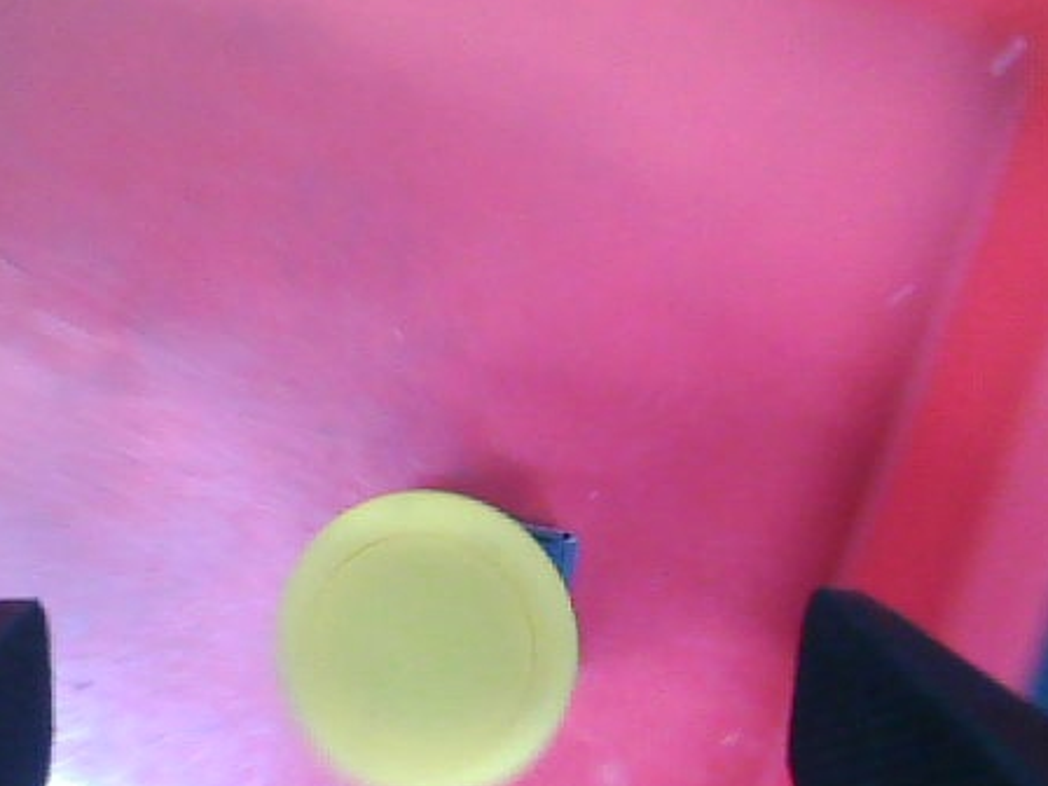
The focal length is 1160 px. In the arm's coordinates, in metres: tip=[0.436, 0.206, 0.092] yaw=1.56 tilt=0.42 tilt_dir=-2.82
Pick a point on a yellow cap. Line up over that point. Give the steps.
Yellow cap: at (431, 644)
Going straight down, the gripper lands at: (450, 630)
Offset right in the picture ~ -0.003 m
Offset up in the picture ~ -0.001 m
Picture right, in the arm's axes = (cos(yaw), sin(yaw)) = (cos(1.56), sin(1.56)) = (0.011, 1.000)
Picture up, in the arm's axes = (-sin(yaw), cos(yaw)) = (-1.000, 0.011)
Move = offset right * picture right + offset up * picture up = -0.003 * (0.011, 1.000) + (-0.001) * (-1.000, 0.011) = (0.001, -0.003) m
New position = tip + move = (0.436, 0.206) + (0.001, -0.003) = (0.437, 0.203) m
Length of the move = sqrt(0.001**2 + (-0.003)**2) = 0.003 m
Lined up already (within 0.02 m)? 0.003 < 0.02, so yes
